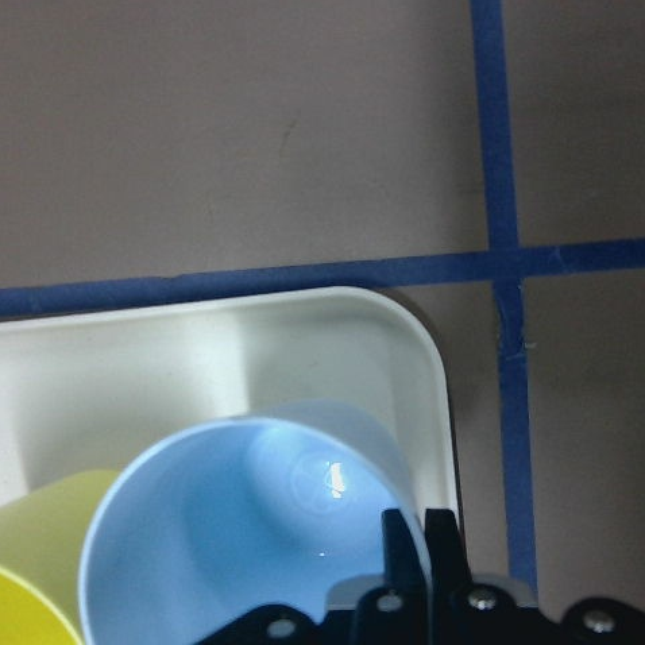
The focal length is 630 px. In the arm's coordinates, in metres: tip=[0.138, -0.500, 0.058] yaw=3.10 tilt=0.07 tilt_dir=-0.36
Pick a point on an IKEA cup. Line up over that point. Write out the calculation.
IKEA cup: pixel (250, 510)
Where the gripper would land: (417, 471)
Offset right in the picture ~ -0.057 m
Offset up in the picture ~ -0.009 m
Picture right, in the arm's axes = (cos(yaw), sin(yaw)) = (cos(3.10), sin(3.10)) = (-0.999, 0.042)
Picture up, in the arm's axes = (-sin(yaw), cos(yaw)) = (-0.042, -0.999)
Move = offset right * picture right + offset up * picture up = -0.057 * (-0.999, 0.042) + (-0.009) * (-0.042, -0.999) = (0.057, 0.007) m
Target = tip + move = (0.138, -0.500) + (0.057, 0.007) = (0.195, -0.493) m
Distance to move = sqrt(0.057**2 + 0.007**2) = 0.057 m
Lined up before the move (within 0.02 m)? 0.057 >= 0.02, so no
